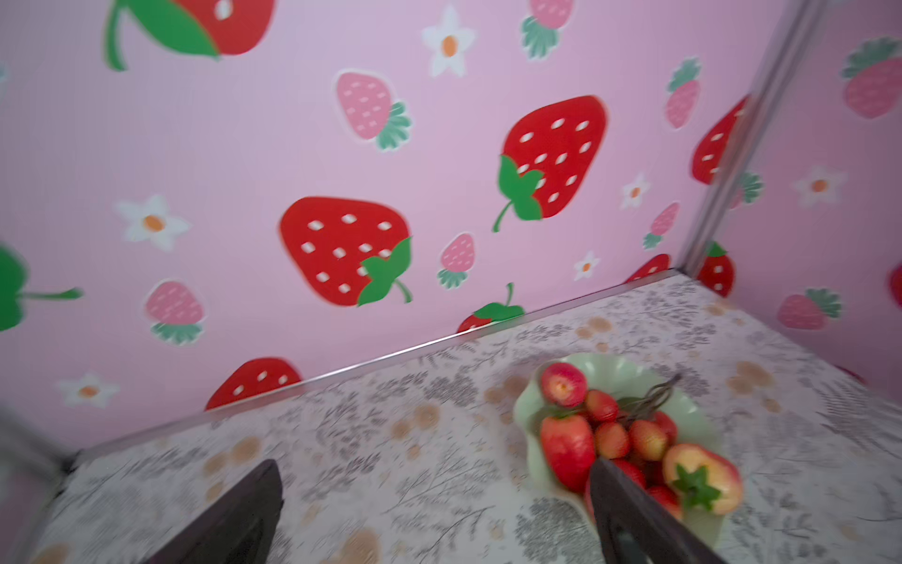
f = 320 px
If the end effector travels 0.2 meters straight along where it's pointed, does it stop short of the paler strawberry @ (377, 118)? Reply YES or NO. Answer: YES.
Operator question: is the paler strawberry @ (377, 118) to the gripper's left in this view? Reply YES or NO. Answer: YES.
image from the wrist: is it up or down to get on the paler strawberry @ (377, 118)
Tell me briefly. Answer: Shift up, then it points at the paler strawberry @ (377, 118).
